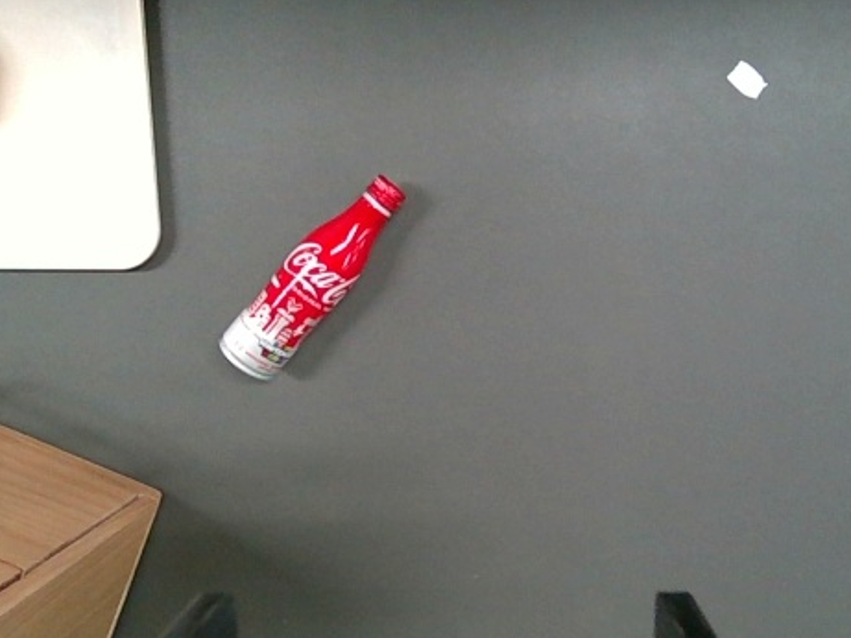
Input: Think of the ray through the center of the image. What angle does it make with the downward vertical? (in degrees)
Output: 8
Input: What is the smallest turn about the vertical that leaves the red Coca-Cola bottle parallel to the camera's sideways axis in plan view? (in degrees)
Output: 48
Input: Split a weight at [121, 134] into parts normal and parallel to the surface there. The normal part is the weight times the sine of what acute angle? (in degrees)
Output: 89
